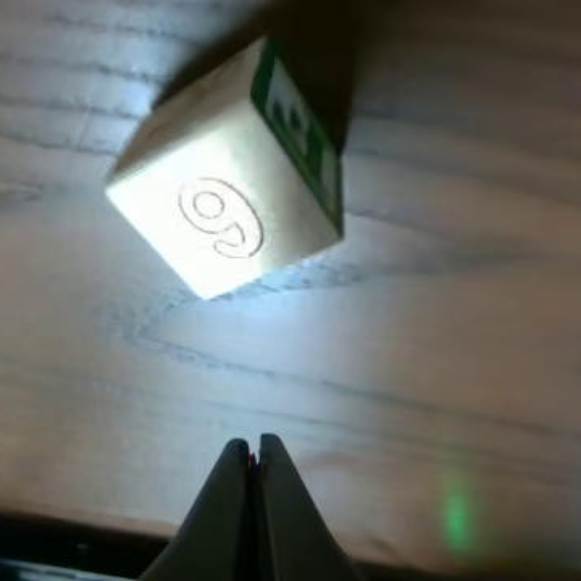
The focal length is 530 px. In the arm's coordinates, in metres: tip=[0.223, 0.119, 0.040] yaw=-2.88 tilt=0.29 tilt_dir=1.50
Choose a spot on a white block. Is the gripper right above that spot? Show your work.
White block: pixel (225, 168)
Going straight down, the gripper lands at: (265, 290)
Offset right in the picture ≈ -0.005 m
Offset up in the picture ≈ 0.050 m
Picture right, in the arm's axes = (cos(yaw), sin(yaw)) = (cos(-2.88), sin(-2.88)) = (-0.966, -0.259)
Picture up, in the arm's axes = (-sin(yaw), cos(yaw)) = (0.259, -0.966)
Move = offset right × picture right + offset up × picture up = -0.005 × (-0.966, -0.259) + 0.050 × (0.259, -0.966) = (0.018, -0.047) m
New position = tip + move = (0.223, 0.119) + (0.018, -0.047) = (0.241, 0.072) m
Length of the move = √(0.018² + (-0.047)²) = 0.050 m
Lined up (within 0.02 m)? 0.050 ≥ 0.02, so no
